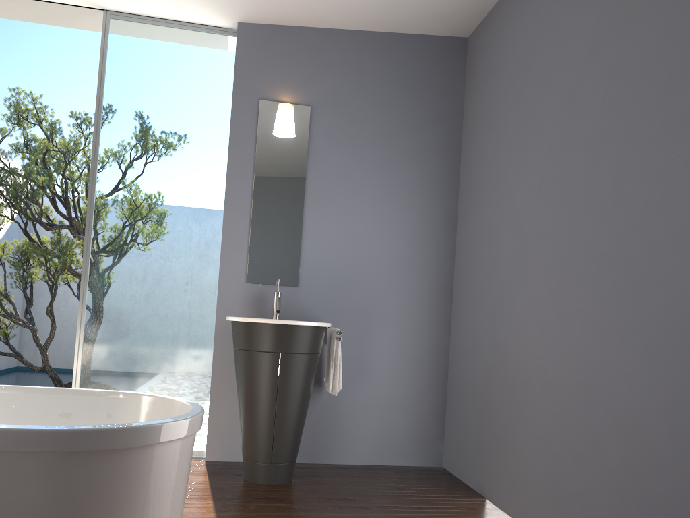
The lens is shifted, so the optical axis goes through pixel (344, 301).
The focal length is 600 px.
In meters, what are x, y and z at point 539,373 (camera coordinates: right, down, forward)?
(0.99, 0.36, 3.03)

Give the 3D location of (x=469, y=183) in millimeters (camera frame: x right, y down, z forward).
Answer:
(870, -828, 4170)

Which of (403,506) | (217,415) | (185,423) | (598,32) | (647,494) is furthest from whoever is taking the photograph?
(217,415)

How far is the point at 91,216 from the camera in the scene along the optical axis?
13.1 feet

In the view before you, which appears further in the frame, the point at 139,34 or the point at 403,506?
the point at 139,34

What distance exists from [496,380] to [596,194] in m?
1.29

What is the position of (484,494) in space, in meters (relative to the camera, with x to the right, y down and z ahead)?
(0.84, 1.15, 3.56)

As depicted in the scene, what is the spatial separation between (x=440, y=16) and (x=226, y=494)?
3385 mm

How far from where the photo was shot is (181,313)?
4102 mm

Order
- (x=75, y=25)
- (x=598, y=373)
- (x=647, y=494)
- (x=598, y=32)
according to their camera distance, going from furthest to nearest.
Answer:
(x=75, y=25), (x=598, y=32), (x=598, y=373), (x=647, y=494)

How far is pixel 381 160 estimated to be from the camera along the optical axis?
4.27 meters

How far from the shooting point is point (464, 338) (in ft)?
13.3

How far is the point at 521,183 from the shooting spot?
11.1 ft

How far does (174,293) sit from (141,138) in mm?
1086

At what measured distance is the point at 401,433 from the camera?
4239 millimetres

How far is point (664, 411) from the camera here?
213 cm

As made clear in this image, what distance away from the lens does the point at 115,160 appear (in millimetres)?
4050

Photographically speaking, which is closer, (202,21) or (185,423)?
(185,423)

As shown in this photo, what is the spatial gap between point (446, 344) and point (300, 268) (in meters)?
1.18

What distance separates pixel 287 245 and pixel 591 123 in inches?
83.1

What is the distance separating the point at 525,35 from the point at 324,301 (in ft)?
6.80

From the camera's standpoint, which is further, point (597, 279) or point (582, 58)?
point (582, 58)

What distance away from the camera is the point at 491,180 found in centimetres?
380
